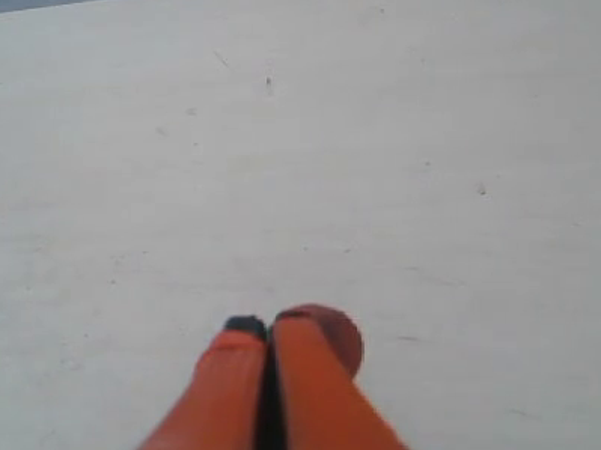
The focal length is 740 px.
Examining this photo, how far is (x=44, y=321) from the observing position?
373 millimetres

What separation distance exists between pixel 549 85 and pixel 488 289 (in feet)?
0.566

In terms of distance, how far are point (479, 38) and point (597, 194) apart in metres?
0.173

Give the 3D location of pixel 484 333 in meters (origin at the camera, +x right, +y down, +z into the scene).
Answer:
(0.079, 0.046, 0.327)

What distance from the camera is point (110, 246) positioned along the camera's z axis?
1.336 feet

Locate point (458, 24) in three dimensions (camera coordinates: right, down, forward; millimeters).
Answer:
(113, -143, 526)

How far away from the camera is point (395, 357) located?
32.5 centimetres

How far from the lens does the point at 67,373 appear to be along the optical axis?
0.346 m

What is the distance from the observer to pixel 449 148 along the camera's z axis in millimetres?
424

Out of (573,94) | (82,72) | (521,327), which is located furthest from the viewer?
(82,72)

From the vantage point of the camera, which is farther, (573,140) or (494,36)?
(494,36)

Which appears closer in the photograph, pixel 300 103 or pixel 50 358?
pixel 50 358

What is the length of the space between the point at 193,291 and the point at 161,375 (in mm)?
50

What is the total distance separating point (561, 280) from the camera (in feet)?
1.122

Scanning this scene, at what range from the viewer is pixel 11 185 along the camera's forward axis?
0.465 m

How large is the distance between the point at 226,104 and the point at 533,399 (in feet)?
0.930

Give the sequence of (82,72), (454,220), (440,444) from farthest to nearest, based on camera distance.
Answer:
(82,72) → (454,220) → (440,444)

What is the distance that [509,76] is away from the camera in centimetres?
46.8

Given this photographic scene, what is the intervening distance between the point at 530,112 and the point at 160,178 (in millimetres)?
223

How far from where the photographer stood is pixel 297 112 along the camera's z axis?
0.475m

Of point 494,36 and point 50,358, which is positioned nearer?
point 50,358

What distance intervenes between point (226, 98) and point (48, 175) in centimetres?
12.7

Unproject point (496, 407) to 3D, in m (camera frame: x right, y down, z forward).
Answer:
(0.076, 0.071, 0.301)
